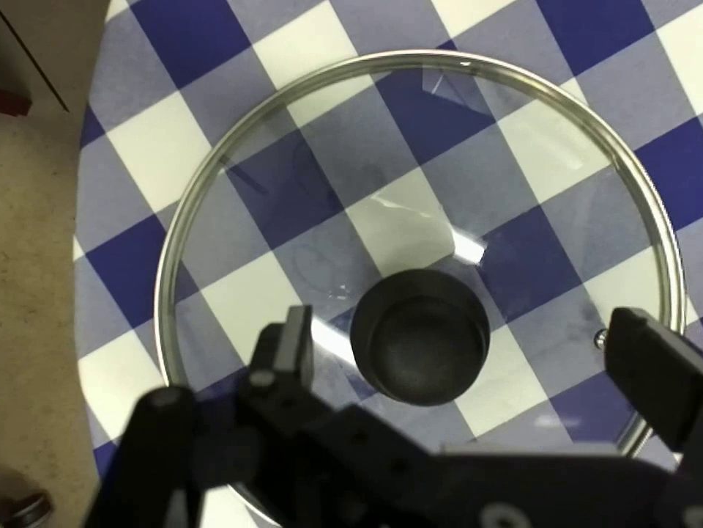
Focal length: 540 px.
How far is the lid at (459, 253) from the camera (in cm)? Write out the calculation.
True span: about 24.0 cm
Opposite edges: (186, 191), (682, 305)
Apparent span = sqrt((682 - 186)^2 + (305 - 191)^2) = 509 px
Depth = focal length * true span / apparent span = 540 * 24.0 / 509 = 25.5 cm
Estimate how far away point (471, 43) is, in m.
0.25
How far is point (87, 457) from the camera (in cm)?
108.4
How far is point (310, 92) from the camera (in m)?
0.25
